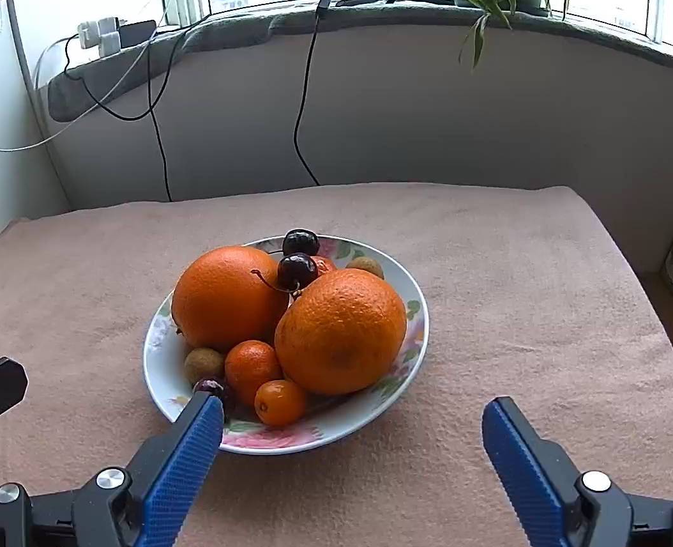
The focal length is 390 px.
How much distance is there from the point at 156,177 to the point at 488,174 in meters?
0.52

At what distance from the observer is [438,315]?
271mm

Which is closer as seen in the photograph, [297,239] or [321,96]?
[297,239]

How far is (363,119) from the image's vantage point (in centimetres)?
50.6

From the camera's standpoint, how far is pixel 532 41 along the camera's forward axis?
410mm

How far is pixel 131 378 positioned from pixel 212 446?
18.4 cm

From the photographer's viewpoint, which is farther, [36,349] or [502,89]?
[502,89]

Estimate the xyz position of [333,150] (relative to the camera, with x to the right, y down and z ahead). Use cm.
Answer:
(-0.5, -17.3, 53.6)

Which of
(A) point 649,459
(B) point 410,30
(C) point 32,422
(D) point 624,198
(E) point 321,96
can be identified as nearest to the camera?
(A) point 649,459

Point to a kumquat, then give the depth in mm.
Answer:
(281, 402), 187 mm

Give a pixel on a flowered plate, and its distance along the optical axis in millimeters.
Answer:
[378, 404], 186 millimeters

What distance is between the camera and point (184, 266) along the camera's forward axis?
0.35 meters

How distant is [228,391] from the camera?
201 millimetres

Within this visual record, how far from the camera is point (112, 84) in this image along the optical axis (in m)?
0.49

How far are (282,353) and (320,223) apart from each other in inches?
7.67

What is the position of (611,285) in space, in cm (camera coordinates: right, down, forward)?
(22.9, 0.7, 27.1)

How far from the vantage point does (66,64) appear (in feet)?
1.76

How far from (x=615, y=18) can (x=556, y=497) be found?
5.168 ft

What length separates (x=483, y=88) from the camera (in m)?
0.46
